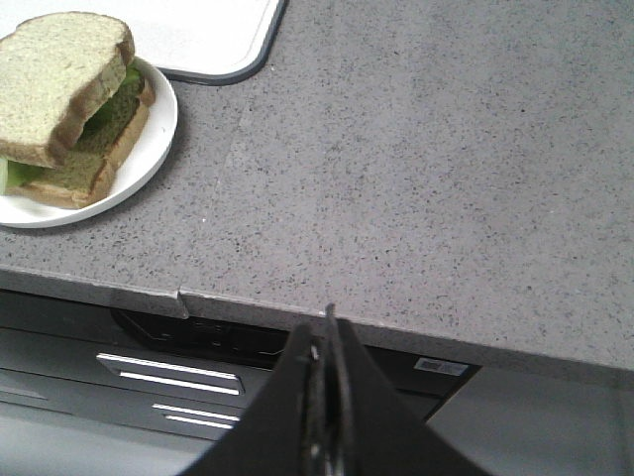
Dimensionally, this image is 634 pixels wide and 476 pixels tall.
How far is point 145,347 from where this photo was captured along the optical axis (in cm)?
51.3

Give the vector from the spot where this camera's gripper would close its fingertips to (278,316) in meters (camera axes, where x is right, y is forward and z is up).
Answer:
(-0.026, 0.207, -0.028)

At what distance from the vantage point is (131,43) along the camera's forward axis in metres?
0.365

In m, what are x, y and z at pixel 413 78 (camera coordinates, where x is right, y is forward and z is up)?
(0.090, 0.441, 0.133)

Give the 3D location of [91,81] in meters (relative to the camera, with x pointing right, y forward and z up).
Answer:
(-0.148, 0.328, 0.096)

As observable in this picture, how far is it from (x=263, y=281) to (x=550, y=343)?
186mm

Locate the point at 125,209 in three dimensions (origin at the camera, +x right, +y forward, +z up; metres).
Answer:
(-0.137, 0.356, 0.012)

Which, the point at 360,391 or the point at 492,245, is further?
the point at 492,245

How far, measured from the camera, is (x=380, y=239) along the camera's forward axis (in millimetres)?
346

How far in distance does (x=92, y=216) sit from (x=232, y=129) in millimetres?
127

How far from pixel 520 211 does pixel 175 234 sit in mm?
251

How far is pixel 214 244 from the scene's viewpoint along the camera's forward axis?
0.342 meters

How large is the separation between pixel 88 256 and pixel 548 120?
1.234ft

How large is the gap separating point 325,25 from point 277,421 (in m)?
0.468

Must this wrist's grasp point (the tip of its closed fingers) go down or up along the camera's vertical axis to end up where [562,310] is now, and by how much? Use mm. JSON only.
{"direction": "down", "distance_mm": 23}

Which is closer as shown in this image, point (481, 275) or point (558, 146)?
point (481, 275)

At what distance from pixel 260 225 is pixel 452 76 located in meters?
0.232

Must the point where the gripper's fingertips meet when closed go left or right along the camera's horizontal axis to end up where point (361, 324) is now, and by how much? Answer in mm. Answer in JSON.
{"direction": "right", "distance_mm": 27}

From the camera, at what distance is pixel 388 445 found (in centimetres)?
6.6

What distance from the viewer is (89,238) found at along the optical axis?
13.47 inches

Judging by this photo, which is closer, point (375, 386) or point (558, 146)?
point (375, 386)

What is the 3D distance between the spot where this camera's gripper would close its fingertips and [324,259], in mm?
221

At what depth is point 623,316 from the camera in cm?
31.7

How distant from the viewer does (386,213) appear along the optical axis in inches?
14.13

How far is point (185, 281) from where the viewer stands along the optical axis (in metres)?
0.325

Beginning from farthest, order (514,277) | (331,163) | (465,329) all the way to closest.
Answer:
(331,163)
(514,277)
(465,329)

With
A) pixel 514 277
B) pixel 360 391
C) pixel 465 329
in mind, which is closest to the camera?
pixel 360 391
